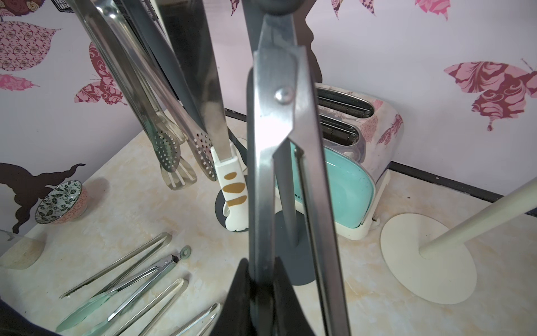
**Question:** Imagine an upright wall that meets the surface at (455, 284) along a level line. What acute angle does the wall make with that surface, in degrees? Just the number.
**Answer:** 88

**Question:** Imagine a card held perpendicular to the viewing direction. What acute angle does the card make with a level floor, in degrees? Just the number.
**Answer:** 36

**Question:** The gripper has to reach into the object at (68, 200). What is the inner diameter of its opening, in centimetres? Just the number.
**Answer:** 11

